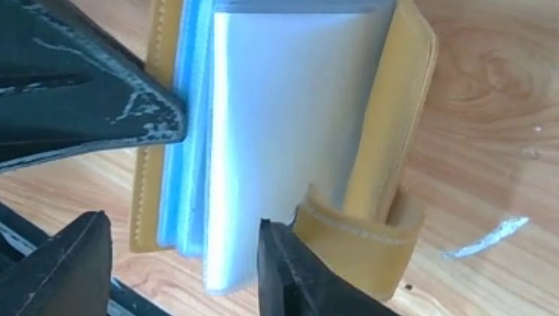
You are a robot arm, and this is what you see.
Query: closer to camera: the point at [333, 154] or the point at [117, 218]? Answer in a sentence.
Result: In the depth comparison of the point at [333, 154] and the point at [117, 218], the closer one is the point at [333, 154].
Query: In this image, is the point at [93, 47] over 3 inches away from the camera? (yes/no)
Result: Yes
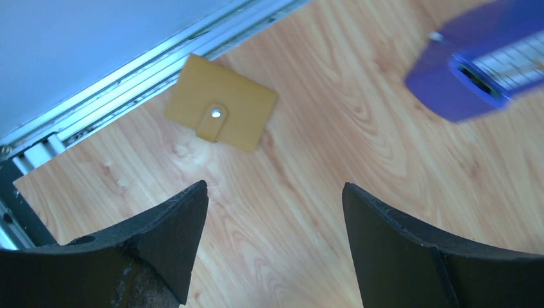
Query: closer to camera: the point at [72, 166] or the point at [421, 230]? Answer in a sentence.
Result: In the depth comparison of the point at [72, 166] and the point at [421, 230], the closer one is the point at [421, 230].
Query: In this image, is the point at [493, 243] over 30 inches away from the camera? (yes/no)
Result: No
